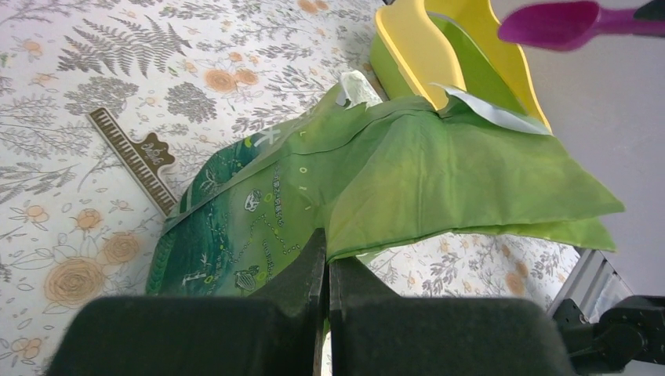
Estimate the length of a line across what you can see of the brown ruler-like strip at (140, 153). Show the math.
Real span ≈ 4.0 cm
Edge pixels: (126, 165), (159, 140)
Span in the image = √((159 − 126)² + (165 − 140)²) = 41 px
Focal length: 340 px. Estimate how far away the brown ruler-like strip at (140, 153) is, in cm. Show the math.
Depth = focal length × real span ÷ span in the image = 340 × 4.0 ÷ 41 = 33.2 cm
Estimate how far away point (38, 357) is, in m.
0.24
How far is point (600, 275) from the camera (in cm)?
65.2
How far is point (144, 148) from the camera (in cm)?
34.2
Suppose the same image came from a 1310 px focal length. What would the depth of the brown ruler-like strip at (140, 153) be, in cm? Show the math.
Depth = focal length × real span ÷ span in the image = 1310 × 4.0 ÷ 41 = 127.8 cm
